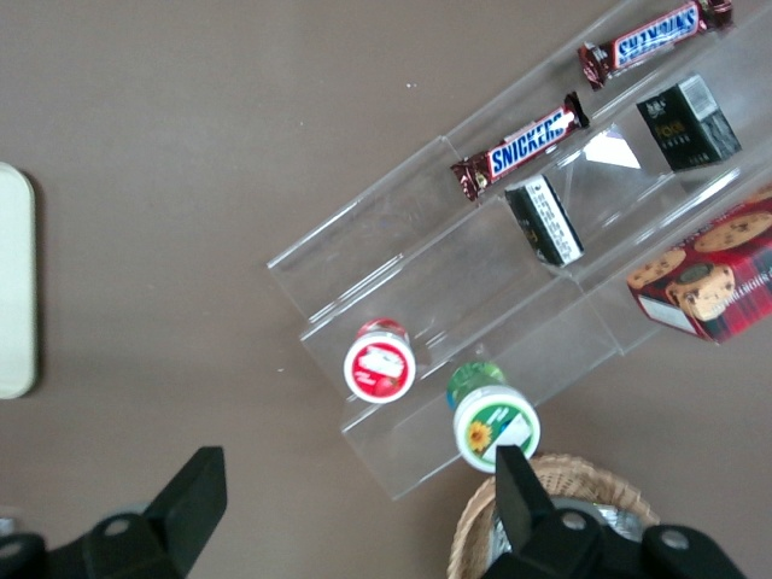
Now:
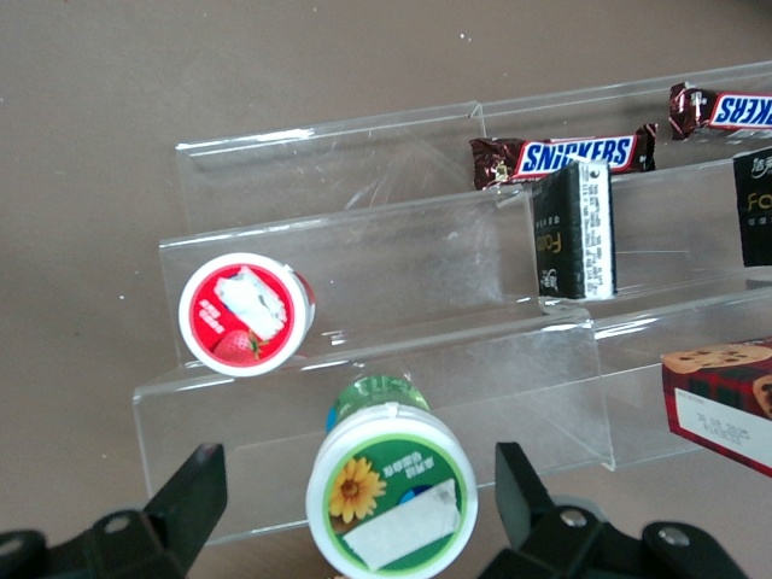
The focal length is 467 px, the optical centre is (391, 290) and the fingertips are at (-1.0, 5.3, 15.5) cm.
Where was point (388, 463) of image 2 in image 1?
[488, 418]
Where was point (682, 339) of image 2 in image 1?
[636, 257]
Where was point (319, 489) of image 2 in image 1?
[462, 442]
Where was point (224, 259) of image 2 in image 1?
[357, 346]
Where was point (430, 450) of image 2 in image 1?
[503, 405]
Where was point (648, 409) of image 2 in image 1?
[633, 308]
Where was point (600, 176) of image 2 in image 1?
[541, 187]
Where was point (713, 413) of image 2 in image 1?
[658, 308]
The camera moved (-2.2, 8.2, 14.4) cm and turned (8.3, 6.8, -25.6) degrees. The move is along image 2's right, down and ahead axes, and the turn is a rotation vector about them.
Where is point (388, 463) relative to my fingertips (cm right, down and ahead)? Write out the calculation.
In image 1: (488, 418)
Lens distortion: small
With the camera's turn undone = (488, 418) rotated by (-8.3, -6.8, 25.6) degrees = (354, 509)
Disparity in y = 509 − 463 = 46 px
Pixels from centre = 509 − 290 = 219 px
Depth = (focal length × move down − pixels from centre × move ahead) ÷ disparity = (467 × 8.2 − 219 × 14.4) ÷ 46 = (3829.4 − 3153.6) ÷ 46 = 675.8 ÷ 46 = 14.7 cm
Right of the camera = (x − centre x) × depth ÷ focal length = (388 − 391) × 14.7 ÷ 467 = -0.1 cm
Down from the camera = (y − centre y) × depth ÷ focal length = (463 − 290) × 14.7 ÷ 467 = 5.4 cm
From the fingertips = (right, down, depth) − fingertips = (-0.1, 5.4, 14.7) − (-1.0, 5.3, 15.5) = (0.9, 0.1, -0.8) cm
Is that point where the fingertips would close? yes
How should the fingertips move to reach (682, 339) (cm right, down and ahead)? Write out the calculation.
In image 1: (636, 257)
Lens distortion: small
With the camera's turn undone = (636, 257) rotated by (-8.3, -6.8, 25.6) degrees = (550, 416)
Disparity in x = 550 − 682 = -132 px
Pixels from centre = 550 − 391 = 159 px
Depth = (focal length × move right − pixels from centre × move ahead) ÷ disparity = (467 × (-2.2) − 159 × 14.4) ÷ (-132) = (-1027.4 − 2289.6) ÷ (-132) = -3317 ÷ (-132) = 25.1 cm
Right of the camera ≈ 15.8 cm
Down from the camera ≈ 2.7 cm
From the fingertips = (right, down, depth) − fingertips = (15.8, 2.7, 25.1) − (-1.0, 5.3, 15.5) = (16.8, -2.6, 9.6) cm
Is that point where the fingertips would close? no
